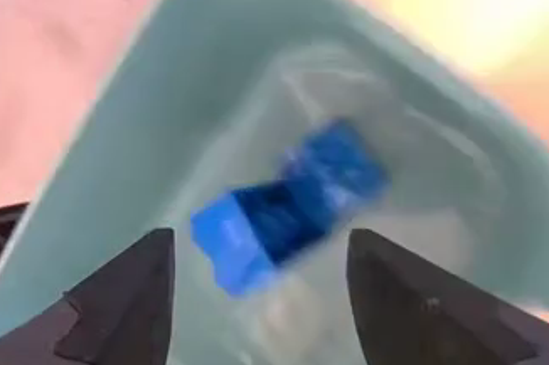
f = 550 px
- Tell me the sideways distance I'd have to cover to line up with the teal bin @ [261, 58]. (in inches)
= right 0.5
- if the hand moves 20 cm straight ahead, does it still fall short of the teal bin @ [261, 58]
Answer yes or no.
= No
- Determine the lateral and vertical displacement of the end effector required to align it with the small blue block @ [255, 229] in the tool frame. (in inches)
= right 0.2; down 1.2
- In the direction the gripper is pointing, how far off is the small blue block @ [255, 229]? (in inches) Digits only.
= 2.9
